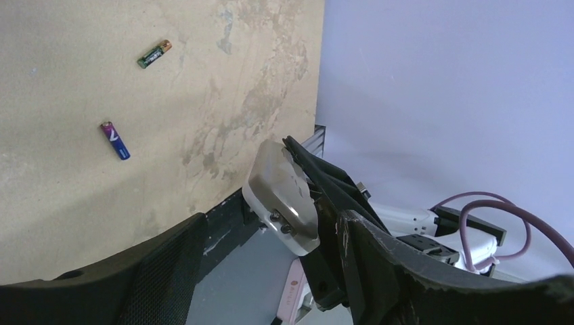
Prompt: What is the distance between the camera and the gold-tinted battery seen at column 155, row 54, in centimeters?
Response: Roughly 30.8 centimeters.

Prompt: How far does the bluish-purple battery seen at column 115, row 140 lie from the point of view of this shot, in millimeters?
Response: Around 292 millimeters.

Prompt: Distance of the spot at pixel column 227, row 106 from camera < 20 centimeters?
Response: no

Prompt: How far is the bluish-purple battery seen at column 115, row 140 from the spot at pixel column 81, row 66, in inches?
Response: They're about 2.9 inches apart.

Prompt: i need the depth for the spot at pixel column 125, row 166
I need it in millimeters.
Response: About 318 millimeters.

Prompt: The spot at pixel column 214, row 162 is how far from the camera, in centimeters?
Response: Maybe 45.3 centimeters.

